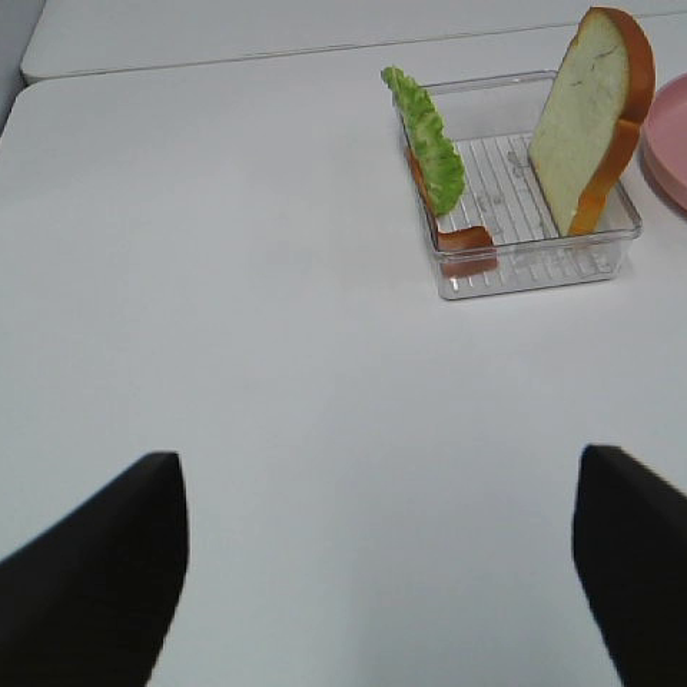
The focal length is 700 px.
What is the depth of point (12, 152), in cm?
60.5
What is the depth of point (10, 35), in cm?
68.6
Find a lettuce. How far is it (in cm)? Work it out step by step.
Location: (428, 136)
Opposite edges: (407, 75), (453, 208)
Size in the image = √((453 - 407)² + (208 - 75)²) = 141 px
Physical size ≈ 10.1 cm
Distance = focal length · physical size / size in the image = 700 · 10.1 / 141 = 50.1 cm
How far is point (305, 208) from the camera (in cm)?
54.2
